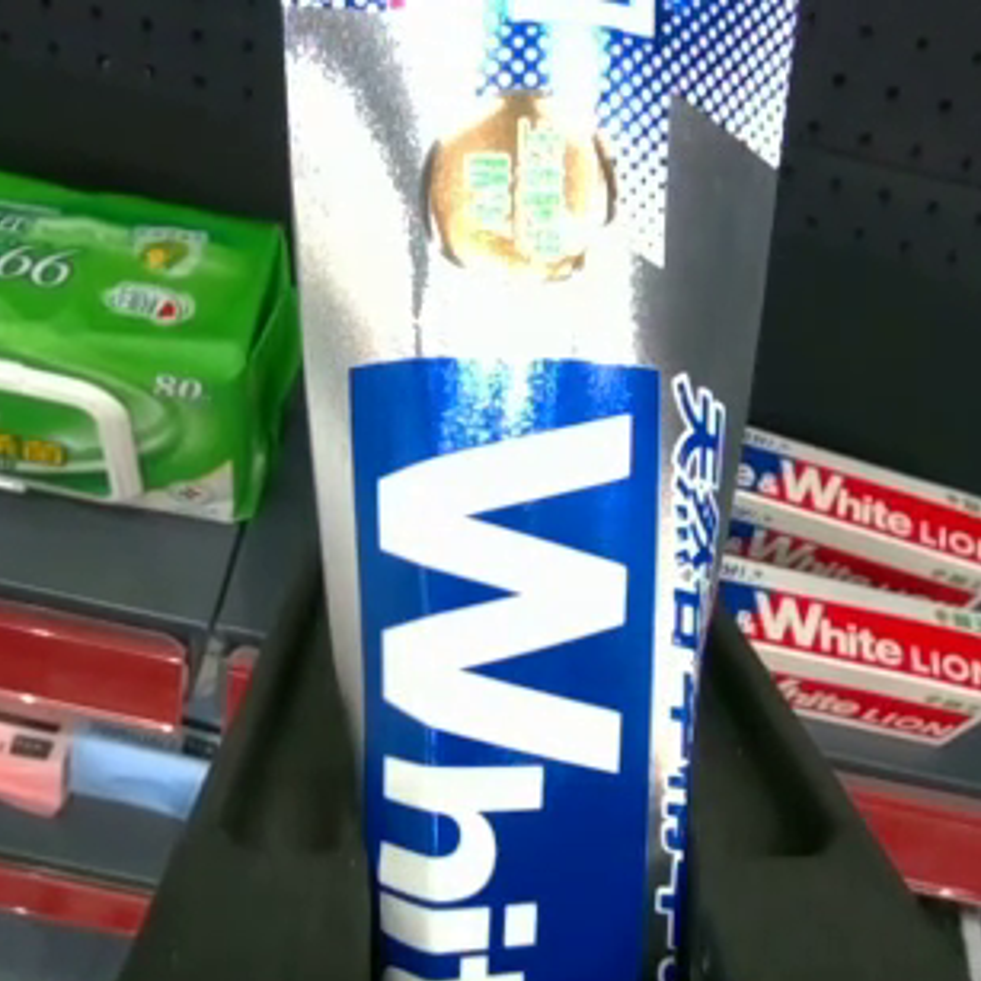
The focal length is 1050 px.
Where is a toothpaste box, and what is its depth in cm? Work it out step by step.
Position in the image: (886, 659)
Opposite edges: (844, 722), (874, 591)
Apparent size = √((874 - 844)² + (722 - 591)²) = 134 px
Physical size ≈ 5.0 cm
Depth = focal length · physical size / apparent size = 1050 · 5.0 / 134 = 39.2 cm
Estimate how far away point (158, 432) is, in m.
0.35
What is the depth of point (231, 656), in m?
0.38
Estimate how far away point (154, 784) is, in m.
0.75
